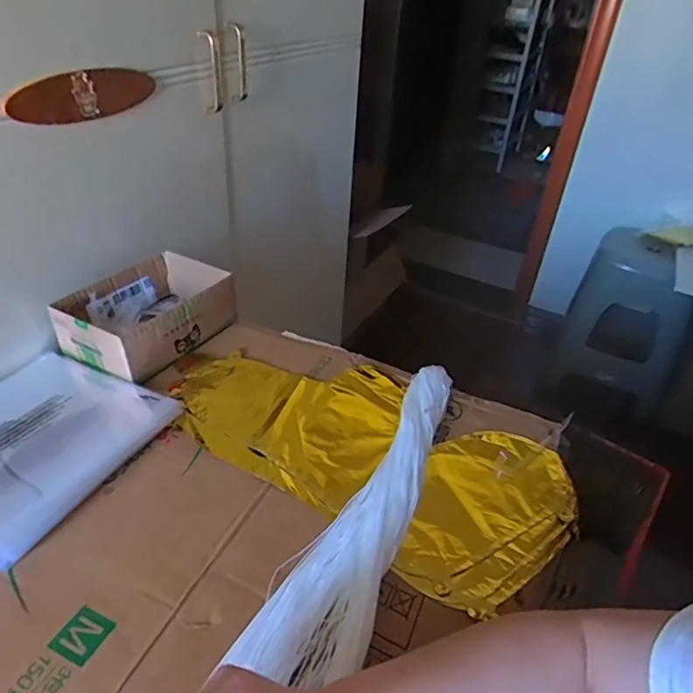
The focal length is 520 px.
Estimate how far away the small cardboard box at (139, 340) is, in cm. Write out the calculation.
Endpoints: (62, 352), (231, 274)
Real size ≈ 23.3 cm
Size in pixels = √((231 − 62)² + (352 − 274)²) = 186 px
Distance from the camera = focal length × real size / size in pixels = 520 × 23.3 / 186 = 65.1 cm
